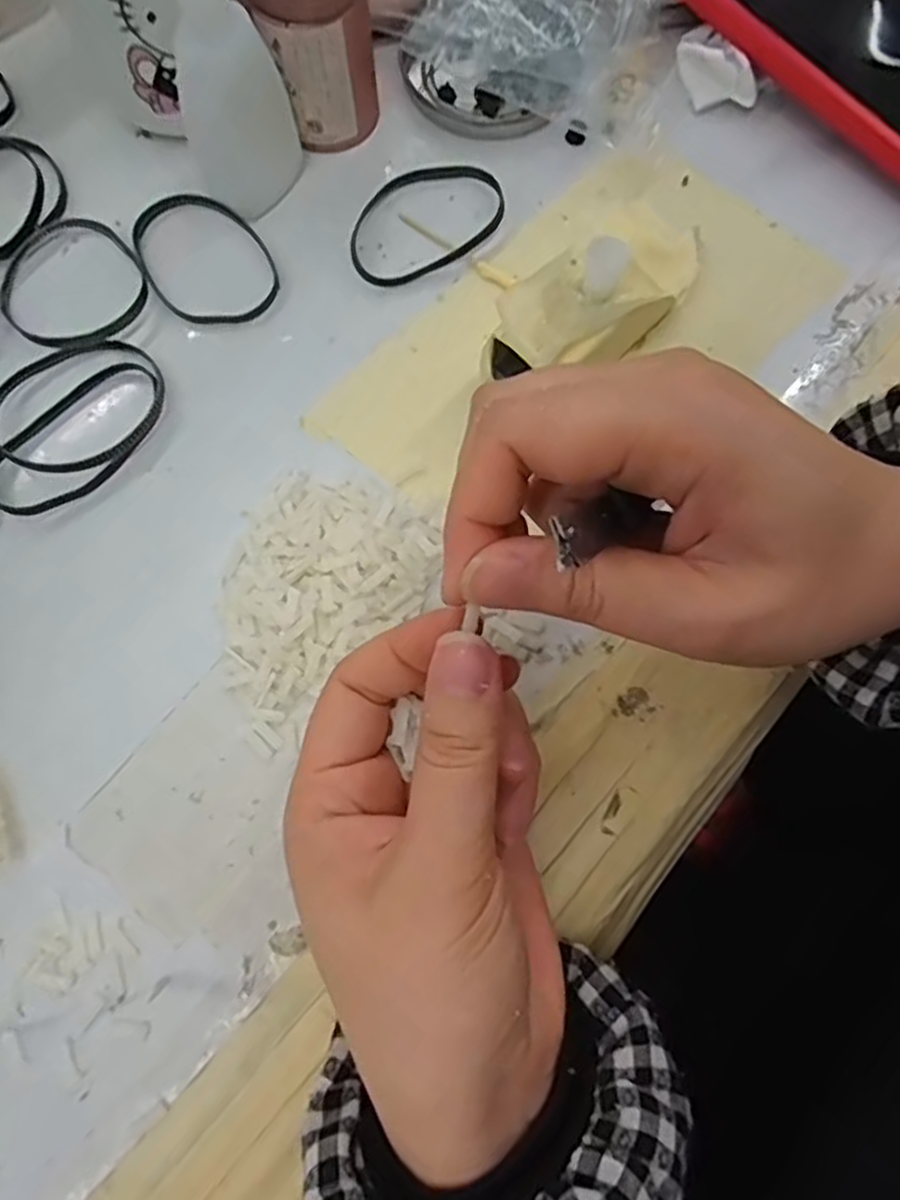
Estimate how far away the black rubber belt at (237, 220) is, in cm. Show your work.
Edge pixels: (136, 260), (274, 260)
Actual size ≈ 5.6 cm
Size in pixels = 274 - 136 = 138 px
Focal length ≈ 710 px
Depth = focal length × actual size / size in pixels = 710 × 5.6 / 138 = 28.8 cm
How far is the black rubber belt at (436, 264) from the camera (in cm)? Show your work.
Edge pixels: (350, 254), (500, 185)
Actual size ≈ 6.8 cm
Size in pixels = √((500 - 350)² + (254 - 185)²) = 165 px
Depth = focal length × actual size / size in pixels = 710 × 6.8 / 165 = 29.3 cm
